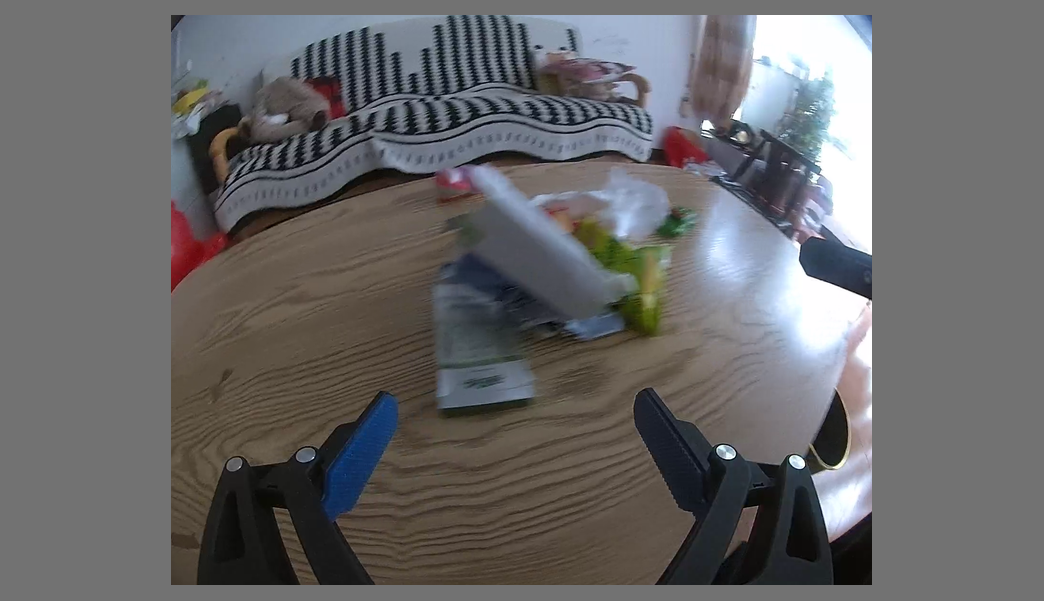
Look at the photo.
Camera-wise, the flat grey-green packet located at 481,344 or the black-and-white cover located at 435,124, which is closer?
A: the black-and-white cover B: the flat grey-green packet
B: the flat grey-green packet
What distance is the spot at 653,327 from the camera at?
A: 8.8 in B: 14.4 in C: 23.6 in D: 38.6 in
A: 8.8 in
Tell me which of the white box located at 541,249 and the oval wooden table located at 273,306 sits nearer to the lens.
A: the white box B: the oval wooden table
A: the white box
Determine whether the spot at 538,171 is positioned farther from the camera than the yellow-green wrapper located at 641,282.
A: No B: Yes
B: Yes
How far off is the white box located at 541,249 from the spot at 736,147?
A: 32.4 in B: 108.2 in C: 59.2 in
B: 108.2 in
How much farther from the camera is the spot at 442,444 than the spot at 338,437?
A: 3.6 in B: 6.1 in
A: 3.6 in
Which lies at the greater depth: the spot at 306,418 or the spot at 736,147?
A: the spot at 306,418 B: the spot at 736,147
B: the spot at 736,147
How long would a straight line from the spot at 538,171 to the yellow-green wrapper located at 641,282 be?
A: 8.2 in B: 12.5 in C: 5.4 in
B: 12.5 in
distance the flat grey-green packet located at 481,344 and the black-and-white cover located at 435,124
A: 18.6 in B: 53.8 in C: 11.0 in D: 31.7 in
D: 31.7 in
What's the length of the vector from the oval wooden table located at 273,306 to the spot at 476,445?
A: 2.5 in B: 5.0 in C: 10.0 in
C: 10.0 in
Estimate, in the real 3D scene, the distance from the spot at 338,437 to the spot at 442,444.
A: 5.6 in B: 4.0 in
B: 4.0 in
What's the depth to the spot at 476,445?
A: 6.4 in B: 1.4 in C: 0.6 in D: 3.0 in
A: 6.4 in
